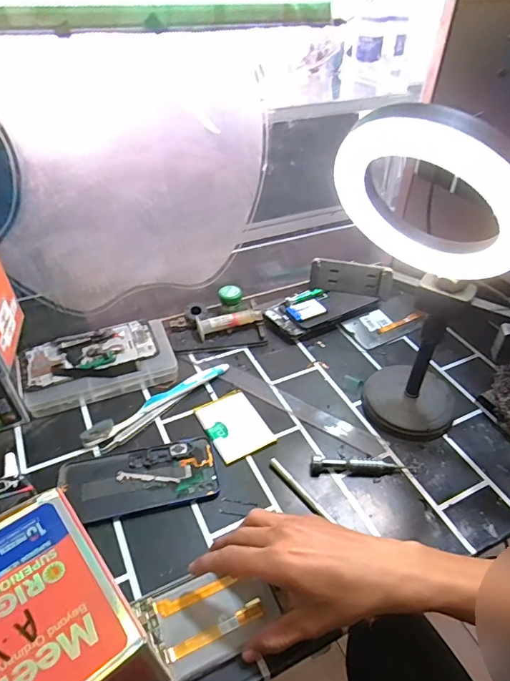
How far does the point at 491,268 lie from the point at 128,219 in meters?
0.390

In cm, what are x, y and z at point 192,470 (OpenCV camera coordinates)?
(-6.3, 13.4, 45.2)

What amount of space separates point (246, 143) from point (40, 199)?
23.4 centimetres

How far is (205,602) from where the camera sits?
353 mm

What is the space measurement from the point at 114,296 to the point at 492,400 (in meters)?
0.473

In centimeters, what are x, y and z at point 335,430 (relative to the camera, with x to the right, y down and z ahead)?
(9.1, 10.2, 49.1)

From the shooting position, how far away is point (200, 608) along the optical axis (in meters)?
0.350

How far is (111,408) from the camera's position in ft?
1.718

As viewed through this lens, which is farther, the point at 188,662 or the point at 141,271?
the point at 141,271

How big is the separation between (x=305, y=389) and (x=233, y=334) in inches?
5.22

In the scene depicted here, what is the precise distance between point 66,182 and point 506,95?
18.95 inches

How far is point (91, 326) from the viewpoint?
57.9cm

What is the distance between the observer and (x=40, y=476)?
449 mm

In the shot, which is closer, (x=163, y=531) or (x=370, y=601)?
(x=370, y=601)

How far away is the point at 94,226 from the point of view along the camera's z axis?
523 millimetres

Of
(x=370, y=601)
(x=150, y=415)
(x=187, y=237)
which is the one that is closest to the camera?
(x=370, y=601)

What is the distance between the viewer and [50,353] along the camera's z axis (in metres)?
0.552

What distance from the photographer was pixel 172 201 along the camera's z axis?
53.9 cm

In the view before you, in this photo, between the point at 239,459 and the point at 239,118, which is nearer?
the point at 239,459

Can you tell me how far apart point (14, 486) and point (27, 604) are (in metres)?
0.258

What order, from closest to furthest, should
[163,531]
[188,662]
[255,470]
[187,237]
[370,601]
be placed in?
[370,601] < [188,662] < [163,531] < [255,470] < [187,237]

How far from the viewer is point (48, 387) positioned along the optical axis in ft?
1.702

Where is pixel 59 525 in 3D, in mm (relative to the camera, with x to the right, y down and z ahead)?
(-98, 93, 224)
